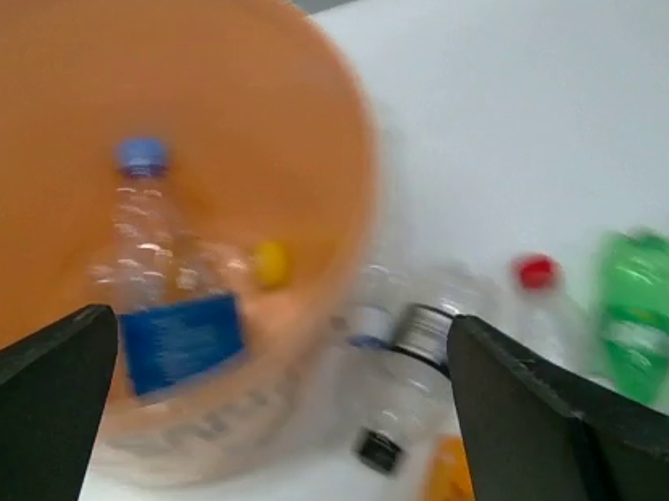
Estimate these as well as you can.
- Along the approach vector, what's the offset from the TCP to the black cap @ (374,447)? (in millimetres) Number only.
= 82
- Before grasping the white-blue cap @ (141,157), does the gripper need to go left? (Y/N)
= Y
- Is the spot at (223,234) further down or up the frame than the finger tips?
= up
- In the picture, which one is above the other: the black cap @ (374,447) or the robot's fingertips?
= the robot's fingertips
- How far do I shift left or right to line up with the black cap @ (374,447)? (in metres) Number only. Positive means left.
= -0.050
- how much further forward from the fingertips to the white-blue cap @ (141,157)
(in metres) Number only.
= 0.223
